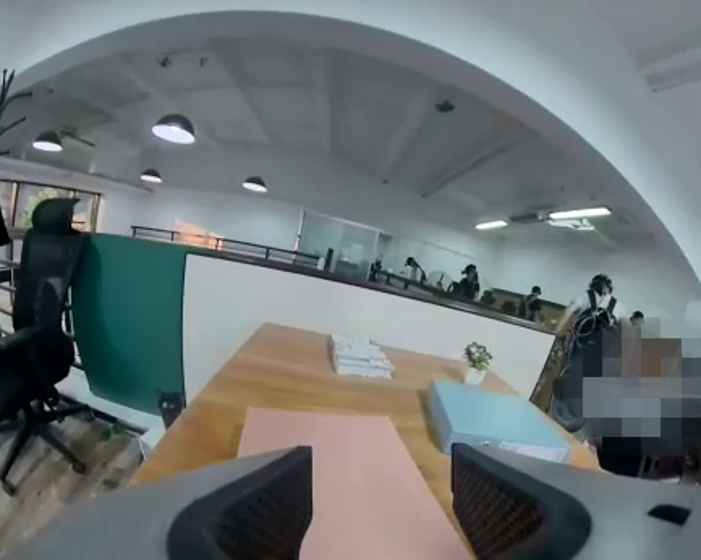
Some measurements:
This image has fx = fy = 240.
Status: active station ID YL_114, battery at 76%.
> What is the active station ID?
YL_114
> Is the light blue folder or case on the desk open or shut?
It is shut.
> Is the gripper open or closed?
The gripper is open.
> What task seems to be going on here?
The gripper seems to be about to handle or tidy the items on a wooden desk.
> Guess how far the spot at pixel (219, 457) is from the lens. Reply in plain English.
That's 27.4 cm.
